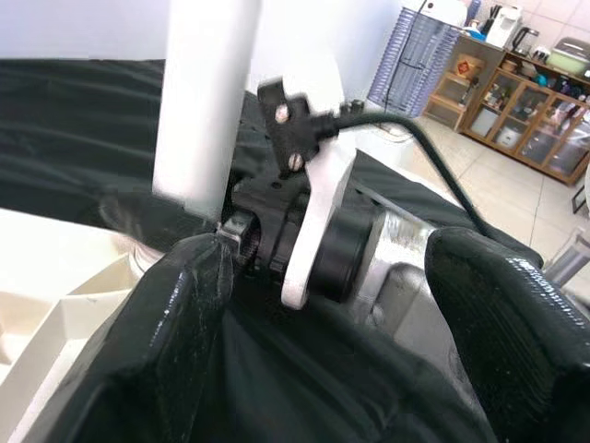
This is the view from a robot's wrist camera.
Please tell me the depth of the point at column 203, row 293 as seen from the camera.
7.6 centimetres.
Estimate the camera's range to the point at column 191, row 291.
7.1 centimetres.
depth of the point at column 518, row 264
7.2 centimetres.
I'd like the distance from the camera to the point at column 197, row 335.
7.4 centimetres.
What distance separates the point at column 293, row 111 from the camera?
13.5 centimetres.
is the camera less than 50 centimetres away from the point at column 400, row 378
True or false?
True.
How far does the point at column 327, row 294 lie from the point of view of this shot?
17.3 centimetres.
